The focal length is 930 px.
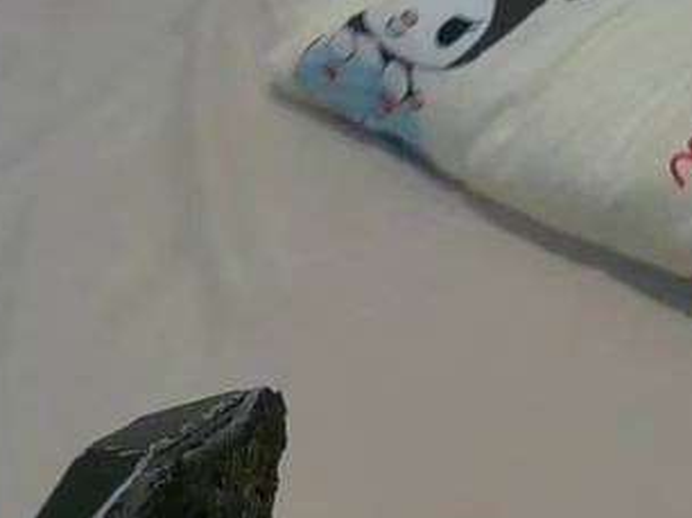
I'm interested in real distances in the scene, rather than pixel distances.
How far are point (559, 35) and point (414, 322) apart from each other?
185 mm

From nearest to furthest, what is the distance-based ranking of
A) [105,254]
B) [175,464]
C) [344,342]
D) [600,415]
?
[175,464]
[600,415]
[344,342]
[105,254]

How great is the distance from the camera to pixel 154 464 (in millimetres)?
78

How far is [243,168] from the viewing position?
659 mm

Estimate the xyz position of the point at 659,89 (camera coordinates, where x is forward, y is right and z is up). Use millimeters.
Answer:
(494, 169, 92)

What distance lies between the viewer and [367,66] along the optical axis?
59.5 cm

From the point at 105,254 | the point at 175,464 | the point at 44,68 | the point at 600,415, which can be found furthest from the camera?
the point at 44,68

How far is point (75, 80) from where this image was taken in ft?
2.617

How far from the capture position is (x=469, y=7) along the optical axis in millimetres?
556

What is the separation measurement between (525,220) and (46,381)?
297mm

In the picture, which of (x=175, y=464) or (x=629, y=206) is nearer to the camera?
(x=175, y=464)

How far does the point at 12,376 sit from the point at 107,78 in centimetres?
30.5

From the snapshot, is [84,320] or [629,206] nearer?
[629,206]

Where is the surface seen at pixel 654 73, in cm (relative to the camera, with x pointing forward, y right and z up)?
(50.1, 16.9, 10.2)

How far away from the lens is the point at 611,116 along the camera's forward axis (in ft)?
1.640

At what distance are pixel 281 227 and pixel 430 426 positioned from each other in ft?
0.612

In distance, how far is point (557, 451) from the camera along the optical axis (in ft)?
1.497

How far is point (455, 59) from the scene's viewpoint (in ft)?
1.814

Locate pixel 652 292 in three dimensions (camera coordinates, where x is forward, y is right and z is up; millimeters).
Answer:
(509, 172, -19)

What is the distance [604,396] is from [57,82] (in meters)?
0.535

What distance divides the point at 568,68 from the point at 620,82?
0.105ft

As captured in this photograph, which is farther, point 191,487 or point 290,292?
point 290,292

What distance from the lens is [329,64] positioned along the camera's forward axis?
24.63 inches
